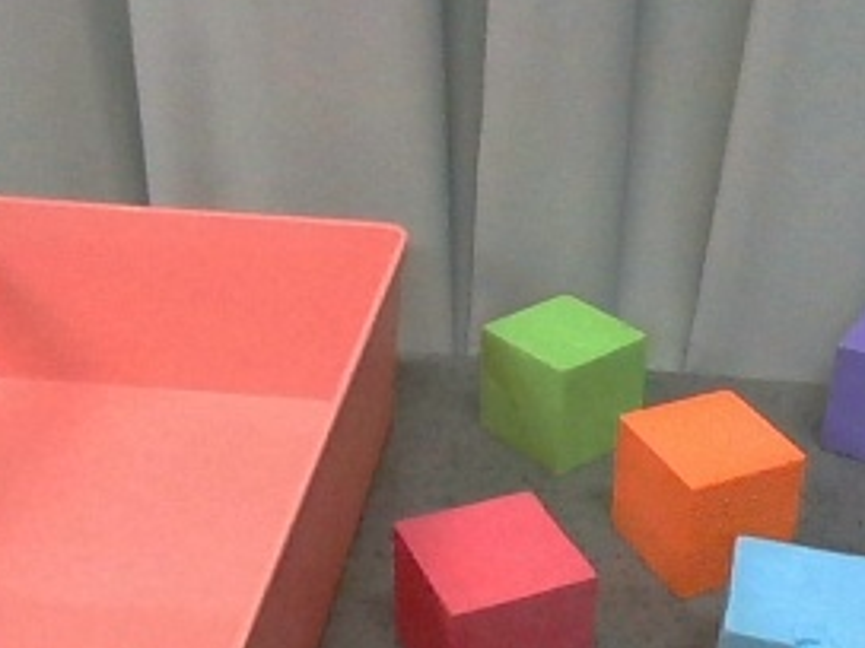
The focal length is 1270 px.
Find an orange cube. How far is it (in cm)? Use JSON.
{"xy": [704, 471], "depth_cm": 53.3}
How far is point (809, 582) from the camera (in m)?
0.478
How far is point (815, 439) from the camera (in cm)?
67.9
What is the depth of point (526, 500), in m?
0.512
